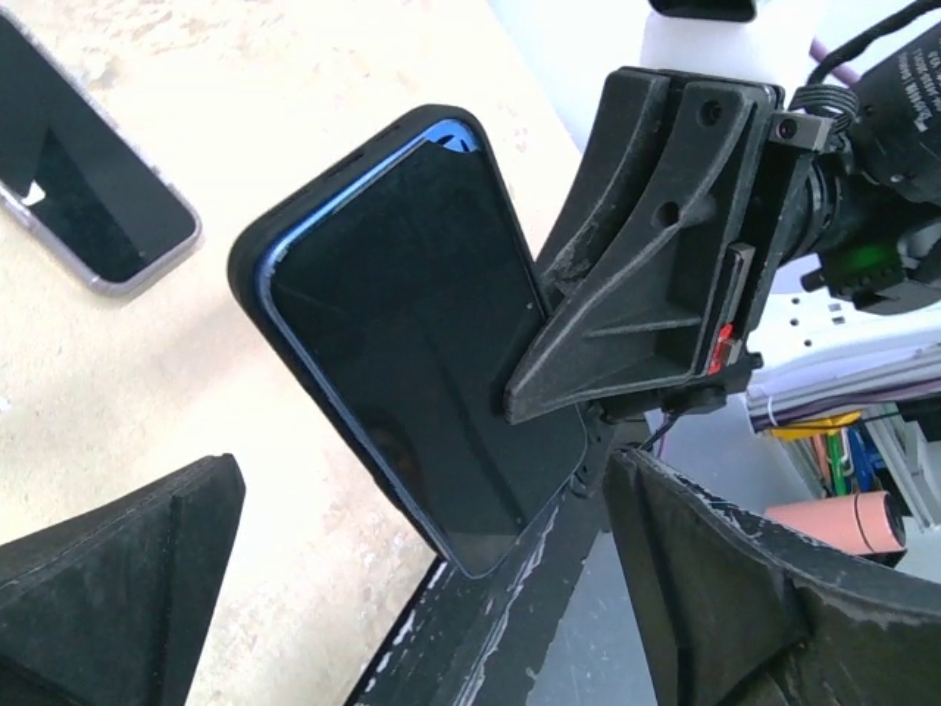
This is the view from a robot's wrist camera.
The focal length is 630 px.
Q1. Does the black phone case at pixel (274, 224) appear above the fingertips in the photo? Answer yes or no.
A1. Yes.

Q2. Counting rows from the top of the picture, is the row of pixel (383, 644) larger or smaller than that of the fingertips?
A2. The row number is larger for pixel (383, 644).

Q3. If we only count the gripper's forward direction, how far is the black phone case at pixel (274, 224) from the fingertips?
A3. In the gripper's forward direction, the gap from the tips to the black phone case at pixel (274, 224) measures 0.033 metres.

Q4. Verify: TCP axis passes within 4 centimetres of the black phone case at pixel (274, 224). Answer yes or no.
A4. No

